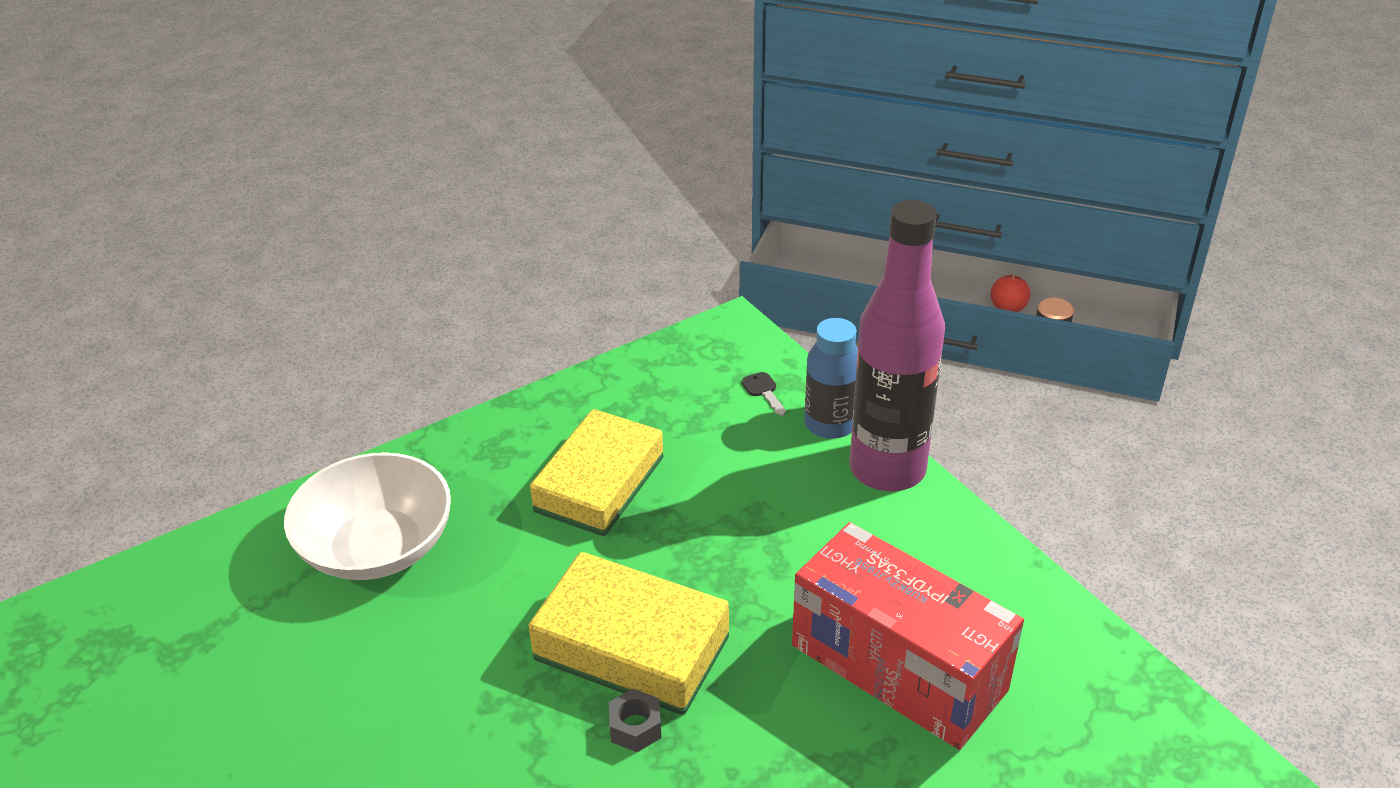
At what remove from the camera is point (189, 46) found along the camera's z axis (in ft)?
12.210

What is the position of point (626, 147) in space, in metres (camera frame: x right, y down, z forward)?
(-0.178, -0.597, 3.267)

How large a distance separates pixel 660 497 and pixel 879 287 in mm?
234

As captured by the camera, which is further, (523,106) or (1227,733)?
(523,106)

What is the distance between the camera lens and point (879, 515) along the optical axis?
1.007 meters

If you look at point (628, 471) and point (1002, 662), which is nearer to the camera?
point (1002, 662)

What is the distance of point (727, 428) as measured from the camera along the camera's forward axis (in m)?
1.084

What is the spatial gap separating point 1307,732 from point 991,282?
1.107 meters

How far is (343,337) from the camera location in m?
2.713

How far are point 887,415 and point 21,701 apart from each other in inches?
24.36

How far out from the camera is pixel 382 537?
0.992 metres

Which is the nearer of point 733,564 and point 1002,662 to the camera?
point 1002,662

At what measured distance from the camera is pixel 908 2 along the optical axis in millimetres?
2335

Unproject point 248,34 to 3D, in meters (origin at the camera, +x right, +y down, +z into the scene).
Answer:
(-1.262, -1.005, 3.773)

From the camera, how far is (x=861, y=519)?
1.004 m

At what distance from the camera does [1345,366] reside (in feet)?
8.508

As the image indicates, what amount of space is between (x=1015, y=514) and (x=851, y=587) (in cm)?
151.8

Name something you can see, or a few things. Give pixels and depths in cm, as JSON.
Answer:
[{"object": "nut", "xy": [632, 707], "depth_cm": 86.8}, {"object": "sponge", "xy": [630, 631], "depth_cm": 88.0}]
